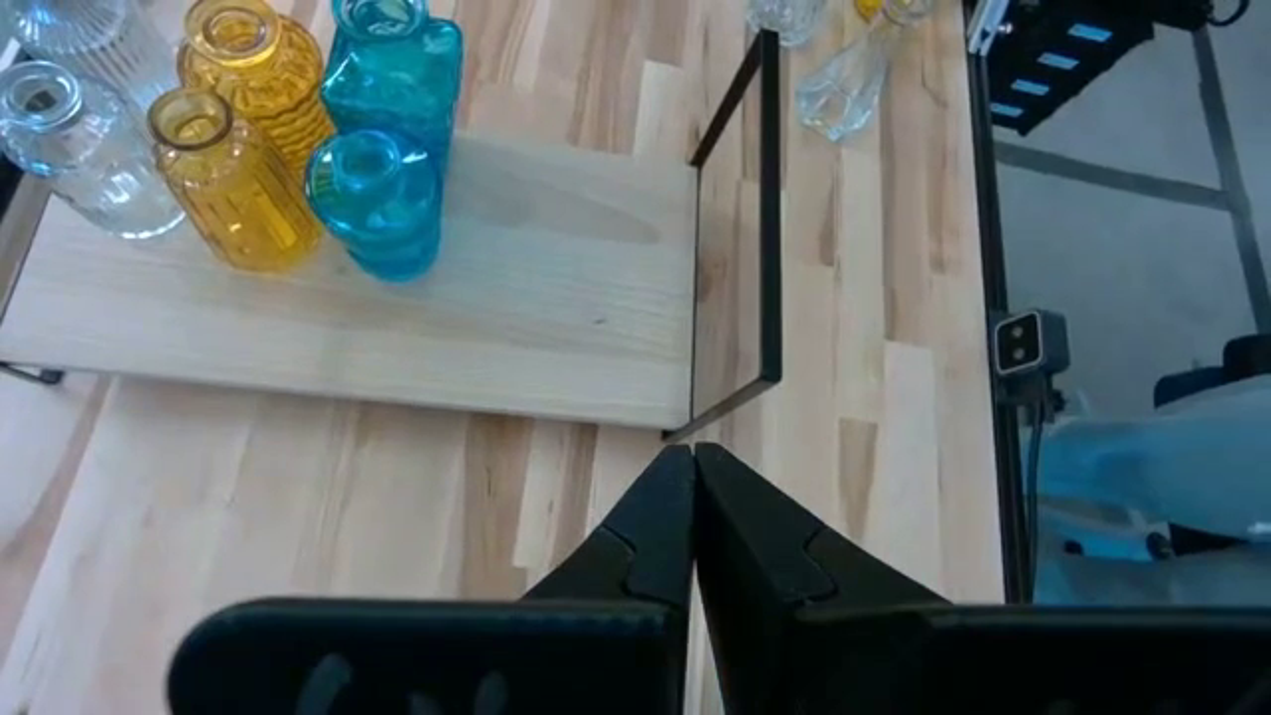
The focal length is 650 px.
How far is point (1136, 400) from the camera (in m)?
1.651
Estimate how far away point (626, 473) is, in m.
0.449
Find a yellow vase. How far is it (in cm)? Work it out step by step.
Pixel: (231, 179)
Endpoints: (171, 92), (288, 267)
Size in pixels = √((288 - 171)² + (267 - 92)²) = 211 px
Actual size ≈ 11.4 cm
Depth = focal length · actual size / size in pixels = 650 · 11.4 / 211 = 35.1 cm
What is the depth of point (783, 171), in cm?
54.8
